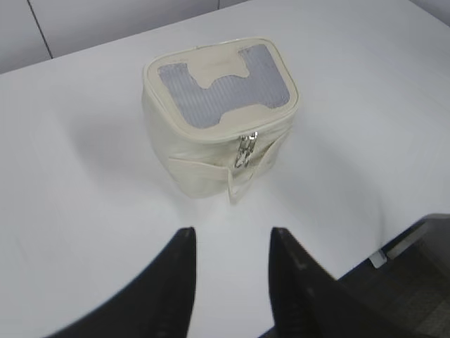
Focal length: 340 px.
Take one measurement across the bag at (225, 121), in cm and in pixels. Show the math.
Physical span ≈ 20.2 cm
Edge pixels: (206, 46), (243, 193)
Span in the image = √((243 - 206)² + (193 - 46)²) = 152 px
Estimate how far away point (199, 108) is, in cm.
39.3
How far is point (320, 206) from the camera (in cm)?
48.7
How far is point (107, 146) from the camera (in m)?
0.52
